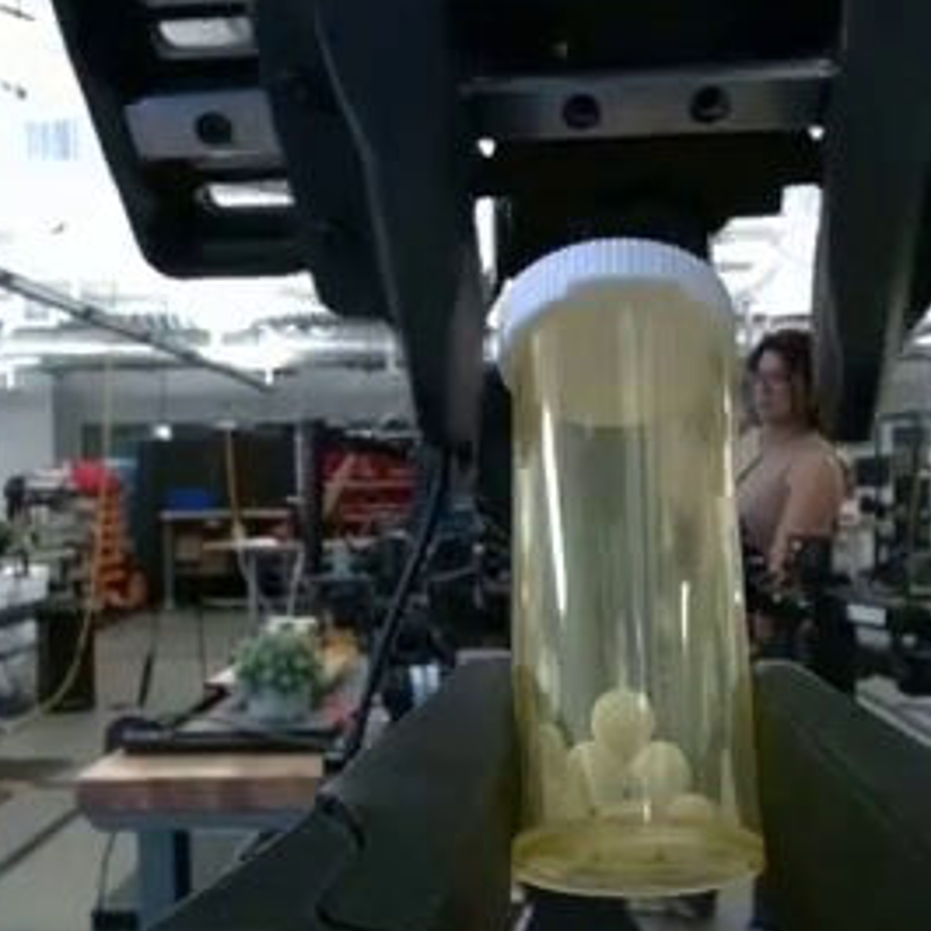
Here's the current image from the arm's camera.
To drop the yellow bottle at pixel (621, 355) out of the shot soonest, which way should the camera pan, left or right?
1) right
2) left
2
If the yellow bottle at pixel (621, 355) were shoved to the left across the picture, would it head toward the edge or the middle?
1) the edge
2) the middle
2
